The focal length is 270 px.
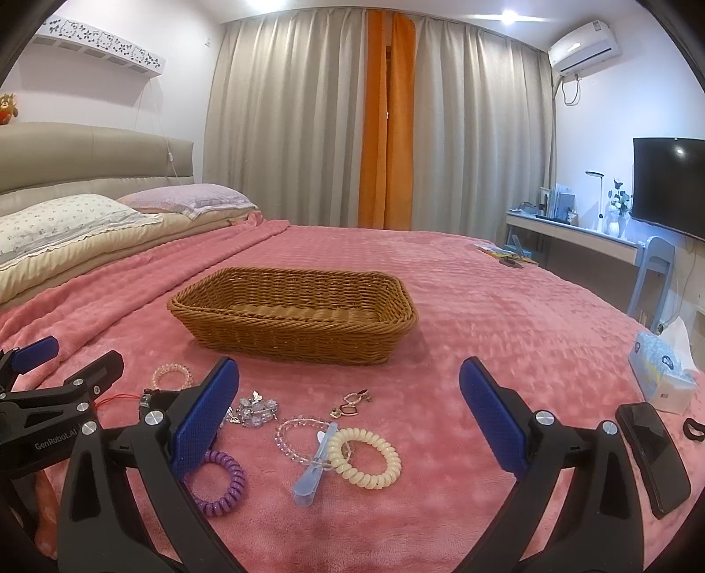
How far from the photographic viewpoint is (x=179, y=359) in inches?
10.33

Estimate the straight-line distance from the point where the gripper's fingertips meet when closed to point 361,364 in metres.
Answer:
0.163

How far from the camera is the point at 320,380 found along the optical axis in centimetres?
26.0

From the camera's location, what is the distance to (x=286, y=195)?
2029 millimetres

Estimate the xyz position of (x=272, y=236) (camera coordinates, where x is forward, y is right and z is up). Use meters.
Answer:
(1.109, -0.336, 0.211)

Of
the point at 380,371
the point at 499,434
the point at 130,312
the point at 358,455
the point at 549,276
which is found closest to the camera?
the point at 499,434

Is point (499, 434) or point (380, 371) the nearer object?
point (499, 434)

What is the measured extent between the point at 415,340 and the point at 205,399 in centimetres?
29.8

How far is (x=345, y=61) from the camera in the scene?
163.5 cm

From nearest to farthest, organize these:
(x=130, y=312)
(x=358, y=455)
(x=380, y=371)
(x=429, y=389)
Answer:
(x=358, y=455) → (x=429, y=389) → (x=380, y=371) → (x=130, y=312)

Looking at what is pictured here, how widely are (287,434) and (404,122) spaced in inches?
86.86

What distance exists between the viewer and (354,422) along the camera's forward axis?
206 millimetres

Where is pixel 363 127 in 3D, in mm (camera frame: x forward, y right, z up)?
(1834, 88, 1225)

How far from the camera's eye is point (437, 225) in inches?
81.37

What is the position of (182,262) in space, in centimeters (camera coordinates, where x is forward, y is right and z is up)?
(61.4, -44.6, 6.4)

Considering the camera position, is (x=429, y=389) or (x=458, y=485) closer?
(x=458, y=485)

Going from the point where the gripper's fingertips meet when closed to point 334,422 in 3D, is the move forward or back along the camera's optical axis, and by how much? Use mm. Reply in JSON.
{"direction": "forward", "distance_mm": 75}

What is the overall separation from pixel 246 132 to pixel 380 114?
3.598 feet

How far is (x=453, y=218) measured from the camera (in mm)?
2035

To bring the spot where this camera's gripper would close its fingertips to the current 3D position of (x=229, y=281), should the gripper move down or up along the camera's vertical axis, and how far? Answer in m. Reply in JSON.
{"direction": "up", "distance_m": 0.044}

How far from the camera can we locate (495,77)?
160.5 cm

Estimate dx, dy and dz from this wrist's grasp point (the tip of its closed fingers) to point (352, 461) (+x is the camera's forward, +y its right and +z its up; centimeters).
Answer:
(3.7, -0.1, -8.9)

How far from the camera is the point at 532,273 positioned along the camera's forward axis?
75.7cm

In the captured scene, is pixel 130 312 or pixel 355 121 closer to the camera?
pixel 130 312

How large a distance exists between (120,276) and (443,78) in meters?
2.501

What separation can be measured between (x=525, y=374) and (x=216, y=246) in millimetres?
887

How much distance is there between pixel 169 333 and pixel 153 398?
0.183 metres
